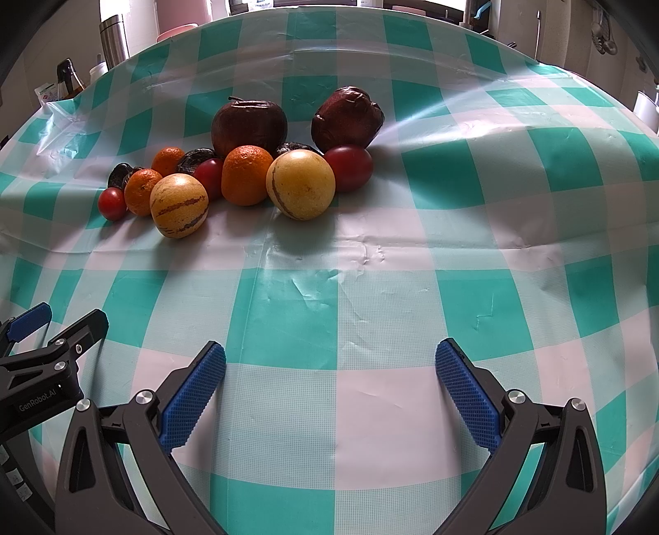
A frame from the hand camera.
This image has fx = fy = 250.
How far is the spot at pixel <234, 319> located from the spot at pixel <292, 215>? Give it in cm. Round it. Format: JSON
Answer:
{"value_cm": 7}
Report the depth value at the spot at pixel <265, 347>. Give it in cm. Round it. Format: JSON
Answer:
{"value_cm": 12}
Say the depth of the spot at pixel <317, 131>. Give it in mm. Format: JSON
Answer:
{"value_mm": 175}
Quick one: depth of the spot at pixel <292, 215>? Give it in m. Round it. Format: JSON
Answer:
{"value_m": 0.15}
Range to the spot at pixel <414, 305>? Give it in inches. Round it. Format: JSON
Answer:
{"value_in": 5}
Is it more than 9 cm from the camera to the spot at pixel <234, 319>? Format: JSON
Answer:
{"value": true}
